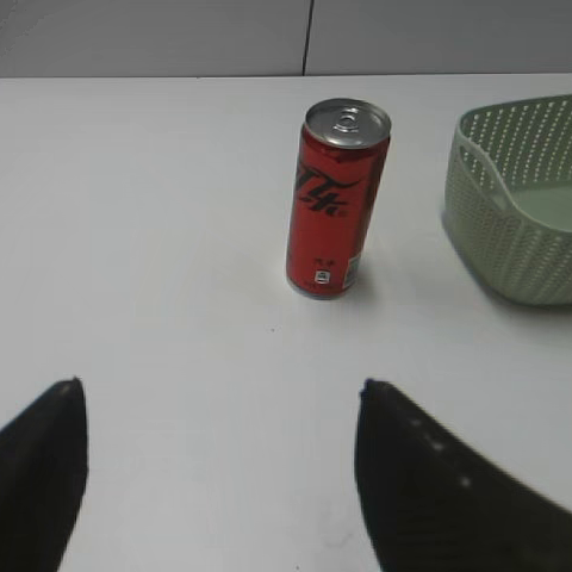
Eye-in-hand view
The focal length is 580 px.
The can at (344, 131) — how much sideways and how much up or down to line up, in cm? Answer in JSON. Use signs: + is right and up.
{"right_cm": 7.9, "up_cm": 2.2}
